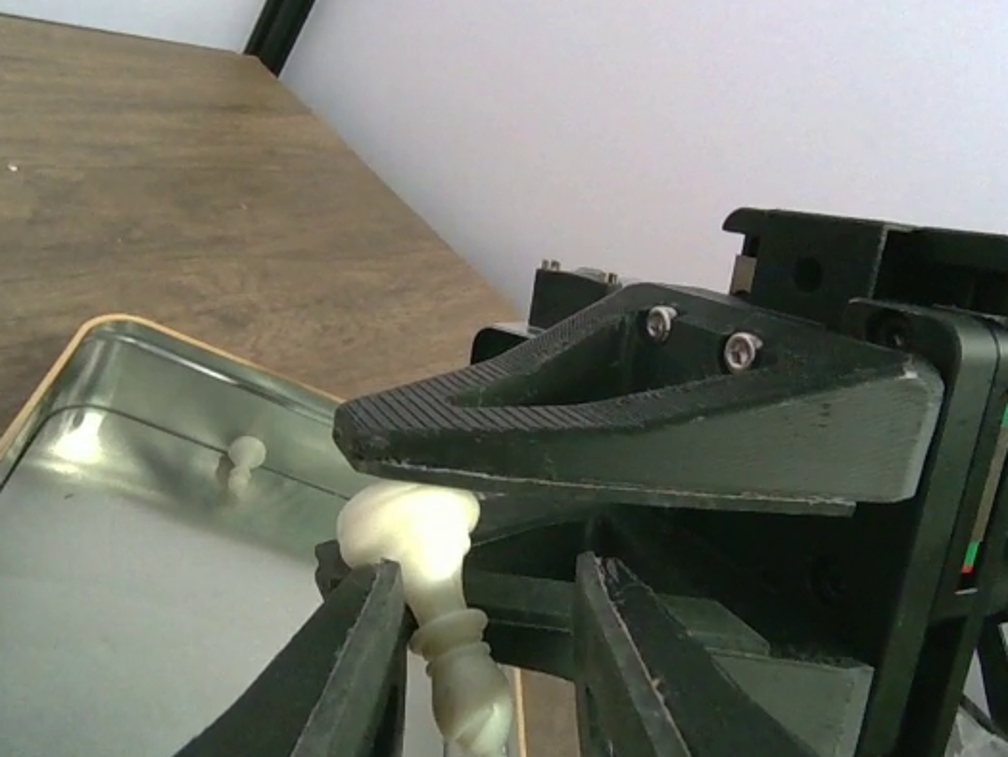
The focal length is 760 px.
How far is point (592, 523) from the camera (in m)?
0.144
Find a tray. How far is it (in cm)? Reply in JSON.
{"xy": [100, 596], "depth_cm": 25.9}
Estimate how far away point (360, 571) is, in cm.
8.8
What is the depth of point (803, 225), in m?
0.136
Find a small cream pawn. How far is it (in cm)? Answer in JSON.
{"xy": [415, 527], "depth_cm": 9.6}
